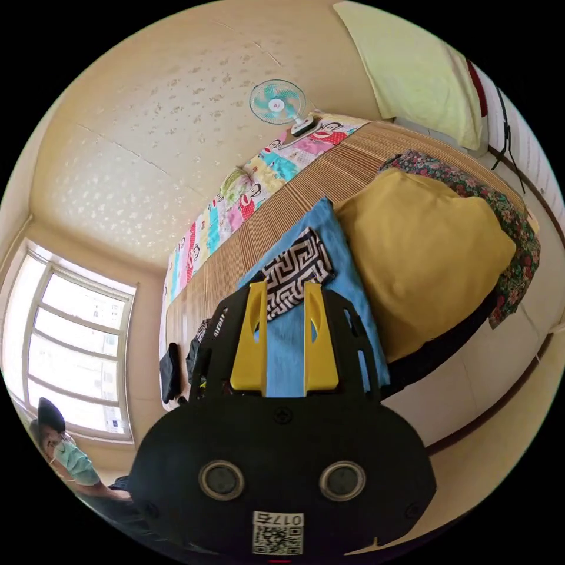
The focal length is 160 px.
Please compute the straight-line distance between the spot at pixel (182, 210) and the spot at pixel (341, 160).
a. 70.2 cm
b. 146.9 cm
b
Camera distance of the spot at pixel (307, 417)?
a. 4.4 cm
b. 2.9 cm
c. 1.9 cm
a
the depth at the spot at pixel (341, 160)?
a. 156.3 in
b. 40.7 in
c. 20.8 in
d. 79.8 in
c
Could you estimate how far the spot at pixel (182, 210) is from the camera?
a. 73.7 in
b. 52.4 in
b
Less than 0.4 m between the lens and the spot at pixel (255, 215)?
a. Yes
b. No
b
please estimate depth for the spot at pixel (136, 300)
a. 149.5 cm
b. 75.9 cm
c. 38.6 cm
a
